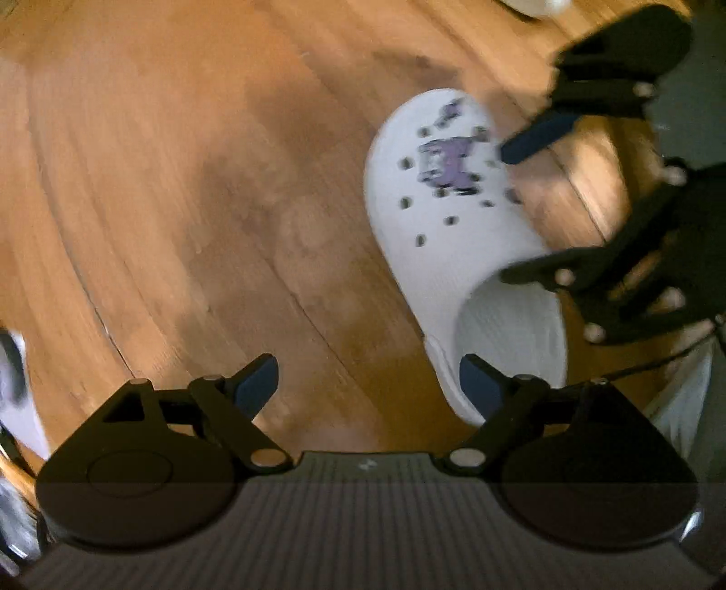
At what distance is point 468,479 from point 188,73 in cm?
39.5

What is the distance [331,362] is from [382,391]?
53 mm

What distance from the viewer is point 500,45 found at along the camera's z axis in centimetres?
26.8

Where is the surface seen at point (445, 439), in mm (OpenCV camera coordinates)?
(72, 147, 305)

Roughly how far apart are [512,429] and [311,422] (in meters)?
0.27

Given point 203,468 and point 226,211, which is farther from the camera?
point 226,211

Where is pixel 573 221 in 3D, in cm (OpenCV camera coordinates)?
(19.9, -6.7, 28.8)

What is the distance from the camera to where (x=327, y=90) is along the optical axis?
270mm

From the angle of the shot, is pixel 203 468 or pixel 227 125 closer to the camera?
pixel 203 468

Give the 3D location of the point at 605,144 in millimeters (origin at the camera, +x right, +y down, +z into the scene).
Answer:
(257, -160, 281)

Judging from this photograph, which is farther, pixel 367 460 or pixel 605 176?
pixel 605 176

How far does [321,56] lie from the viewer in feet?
0.87

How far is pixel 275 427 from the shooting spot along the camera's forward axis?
301 mm

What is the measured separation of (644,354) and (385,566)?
1.355 ft

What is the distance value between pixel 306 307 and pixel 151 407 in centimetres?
21.7

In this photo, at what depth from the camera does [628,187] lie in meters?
0.28

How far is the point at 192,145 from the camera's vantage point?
0.27m

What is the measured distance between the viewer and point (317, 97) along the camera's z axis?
0.889 ft

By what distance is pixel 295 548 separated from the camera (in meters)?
0.04

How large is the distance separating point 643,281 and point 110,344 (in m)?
0.43

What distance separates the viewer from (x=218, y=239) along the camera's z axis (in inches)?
11.11
